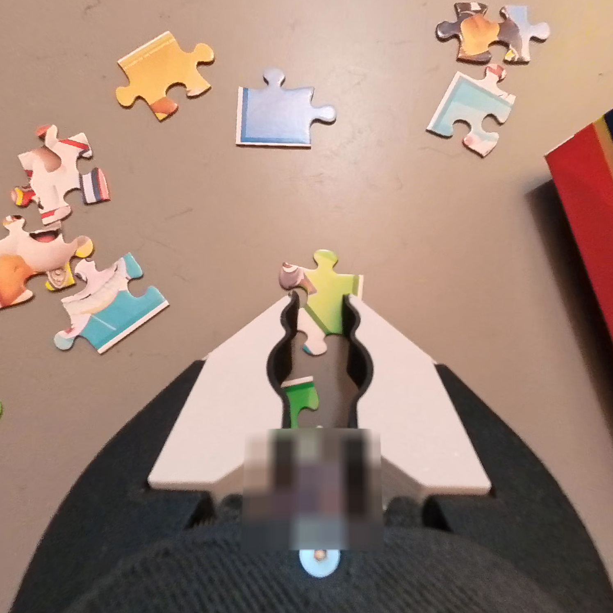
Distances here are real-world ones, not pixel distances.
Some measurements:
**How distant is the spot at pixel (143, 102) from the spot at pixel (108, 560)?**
0.200 m

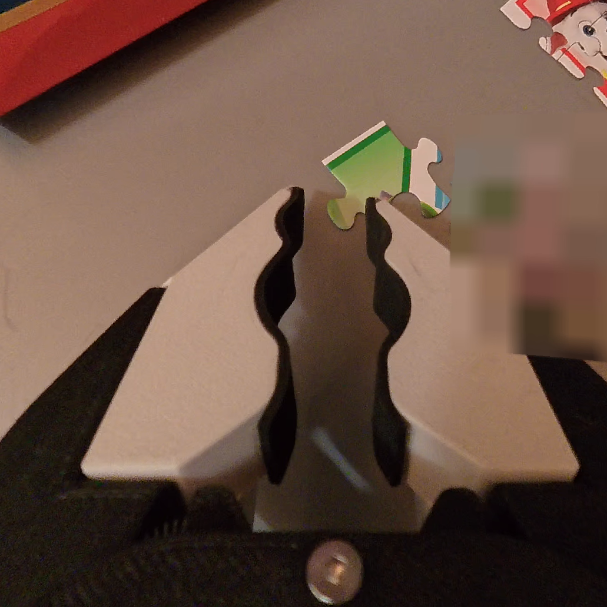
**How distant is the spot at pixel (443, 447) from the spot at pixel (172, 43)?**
0.162 m

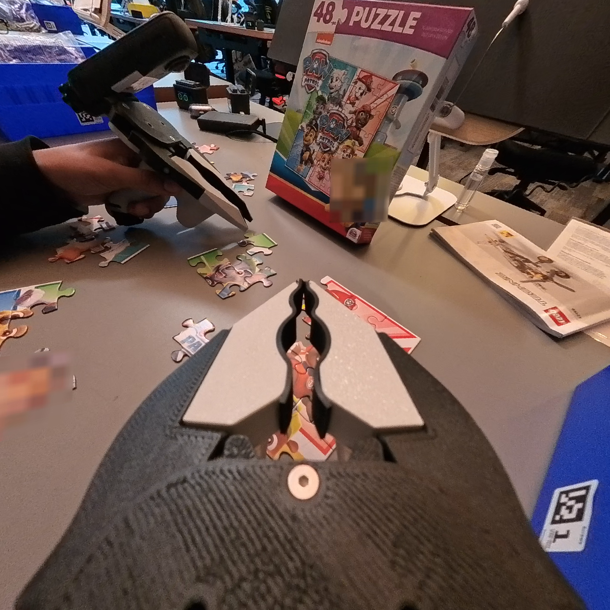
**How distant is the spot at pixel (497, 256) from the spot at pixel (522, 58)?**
0.199 m

